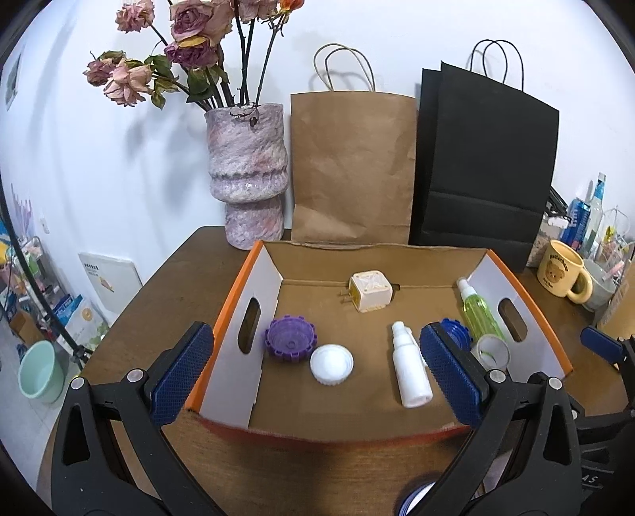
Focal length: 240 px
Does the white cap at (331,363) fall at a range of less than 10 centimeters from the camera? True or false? False
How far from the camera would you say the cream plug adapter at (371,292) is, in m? 0.277 meters
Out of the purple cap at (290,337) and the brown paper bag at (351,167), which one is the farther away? The brown paper bag
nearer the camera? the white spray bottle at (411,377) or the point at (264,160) The white spray bottle at (411,377)
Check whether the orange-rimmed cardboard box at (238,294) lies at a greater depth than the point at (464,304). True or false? False
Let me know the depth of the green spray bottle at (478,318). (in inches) 9.5 inches
